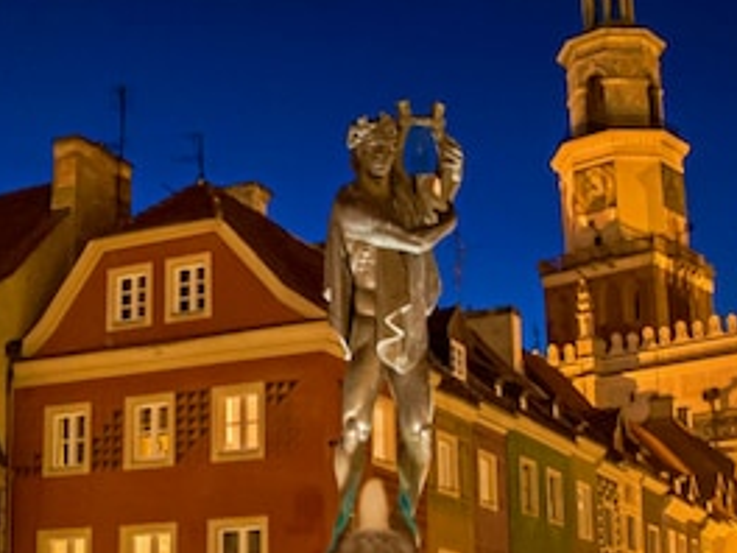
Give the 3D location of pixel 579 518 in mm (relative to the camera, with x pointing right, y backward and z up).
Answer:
(5673, -41771, -6536)

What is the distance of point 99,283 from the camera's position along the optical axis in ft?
103

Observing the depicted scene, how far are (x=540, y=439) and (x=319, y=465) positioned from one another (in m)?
12.3

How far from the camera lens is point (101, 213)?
116ft

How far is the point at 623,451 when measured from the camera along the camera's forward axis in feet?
154

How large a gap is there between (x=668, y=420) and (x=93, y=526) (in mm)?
42962

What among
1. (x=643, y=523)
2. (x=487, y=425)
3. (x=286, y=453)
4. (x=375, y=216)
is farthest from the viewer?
(x=643, y=523)

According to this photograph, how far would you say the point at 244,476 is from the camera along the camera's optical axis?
28698 millimetres

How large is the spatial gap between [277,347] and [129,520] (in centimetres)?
456

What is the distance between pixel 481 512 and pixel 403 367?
2256 cm

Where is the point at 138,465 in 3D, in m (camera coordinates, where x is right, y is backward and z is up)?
(-4.53, -29.79, -3.71)

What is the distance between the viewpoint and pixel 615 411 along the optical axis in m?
50.1

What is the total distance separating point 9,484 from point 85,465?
184cm

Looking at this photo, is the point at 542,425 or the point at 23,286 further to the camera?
the point at 542,425

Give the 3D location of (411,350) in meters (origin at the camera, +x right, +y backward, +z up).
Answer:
(0.35, -12.53, -0.60)

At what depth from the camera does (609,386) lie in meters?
80.4

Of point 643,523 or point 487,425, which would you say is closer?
point 487,425

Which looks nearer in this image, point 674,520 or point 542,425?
point 542,425

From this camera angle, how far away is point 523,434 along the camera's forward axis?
125 ft

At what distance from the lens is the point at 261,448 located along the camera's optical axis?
28.7 meters

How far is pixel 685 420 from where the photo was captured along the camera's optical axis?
80.9m

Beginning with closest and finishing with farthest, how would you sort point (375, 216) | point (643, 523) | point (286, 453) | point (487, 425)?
point (375, 216), point (286, 453), point (487, 425), point (643, 523)

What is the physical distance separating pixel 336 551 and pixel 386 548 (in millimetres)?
394
